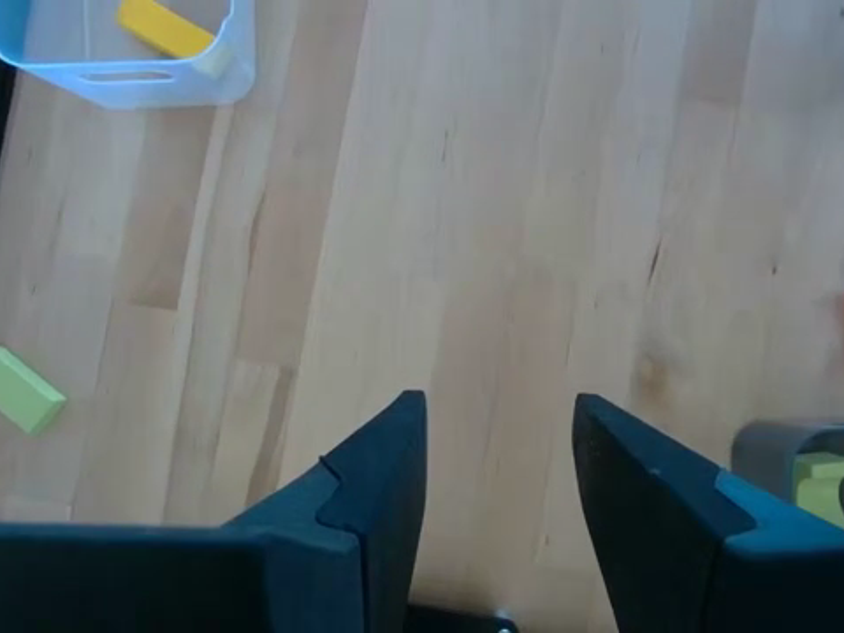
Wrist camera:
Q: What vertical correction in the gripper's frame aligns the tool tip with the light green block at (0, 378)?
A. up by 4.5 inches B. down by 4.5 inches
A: B
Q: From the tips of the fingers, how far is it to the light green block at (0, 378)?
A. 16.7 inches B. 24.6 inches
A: A
